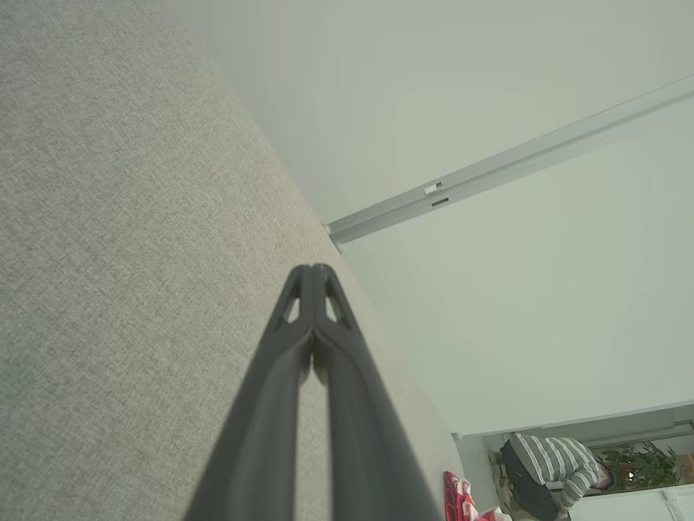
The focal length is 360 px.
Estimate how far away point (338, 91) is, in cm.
63.1
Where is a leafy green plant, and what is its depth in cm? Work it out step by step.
Pixel: (646, 467)
Opposite edges: (640, 444), (646, 488)
Size in the image = √((646 − 640)² + (488 − 444)²) = 44 px
True size ≈ 35.7 cm
Depth = focal length × true size ÷ size in the image = 360 × 35.7 ÷ 44 = 292.1 cm
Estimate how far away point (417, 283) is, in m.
0.88
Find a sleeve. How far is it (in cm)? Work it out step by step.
Pixel: (576, 484)
Opposite edges: (560, 501), (594, 467)
Size in the image = √((594 − 560)² + (501 − 467)²) = 48 px
True size ≈ 33.7 cm
Depth = focal length × true size ÷ size in the image = 360 × 33.7 ÷ 48 = 252.8 cm
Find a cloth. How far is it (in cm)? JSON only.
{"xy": [556, 458], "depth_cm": 254.5}
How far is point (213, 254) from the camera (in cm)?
23.7
